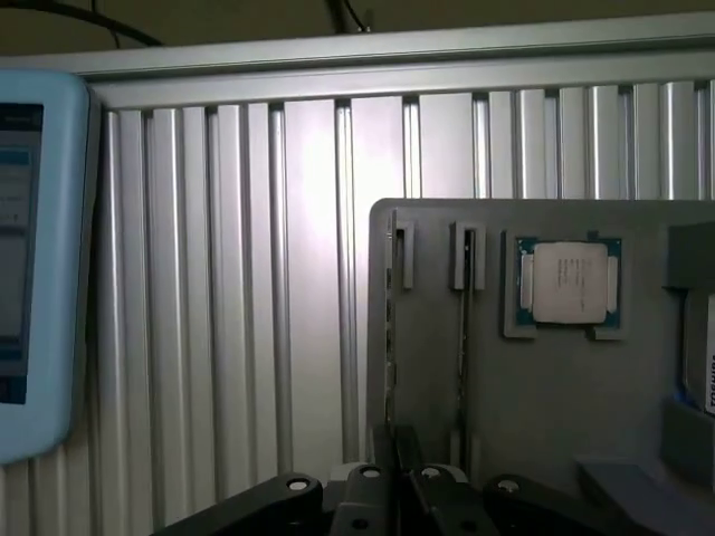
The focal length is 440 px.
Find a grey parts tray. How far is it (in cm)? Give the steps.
Pixel: (499, 395)
Opposite edges: (369, 341), (679, 347)
Size in the image = sqrt((679 - 369)^2 + (347 - 341)^2) = 310 px
True size: about 16.8 cm
Distance = focal length * true size / size in the image = 440 * 16.8 / 310 = 23.8 cm
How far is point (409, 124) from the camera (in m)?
0.257
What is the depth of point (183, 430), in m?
0.266
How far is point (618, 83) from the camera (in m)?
0.246
